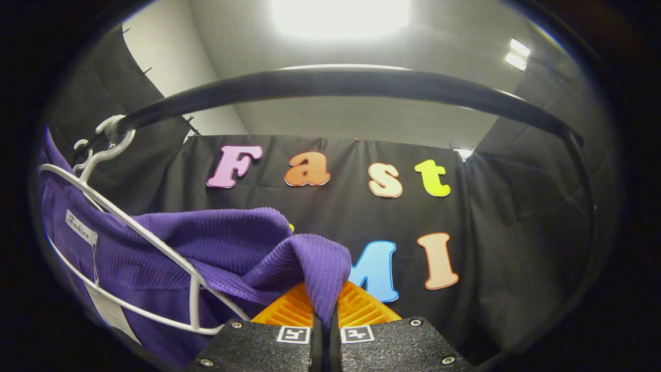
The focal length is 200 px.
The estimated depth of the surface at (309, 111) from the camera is 232.1 cm.
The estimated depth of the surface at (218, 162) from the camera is 92.8 cm.
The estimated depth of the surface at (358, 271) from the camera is 64.6 cm.
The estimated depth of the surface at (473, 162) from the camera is 89.6 cm.
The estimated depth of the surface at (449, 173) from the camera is 98.1 cm.
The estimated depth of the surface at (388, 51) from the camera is 131.9 cm.
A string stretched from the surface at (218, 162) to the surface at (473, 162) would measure 146.1 cm.
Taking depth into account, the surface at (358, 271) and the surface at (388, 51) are 194.8 cm apart.
